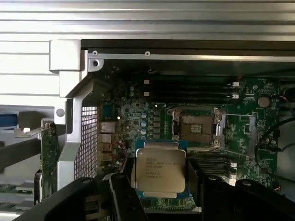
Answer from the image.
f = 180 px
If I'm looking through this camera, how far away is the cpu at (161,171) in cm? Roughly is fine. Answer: 14 cm
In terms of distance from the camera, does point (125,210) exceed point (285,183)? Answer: No
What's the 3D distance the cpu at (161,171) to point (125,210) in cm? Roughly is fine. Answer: 7 cm
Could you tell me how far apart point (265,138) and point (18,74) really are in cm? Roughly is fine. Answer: 47 cm
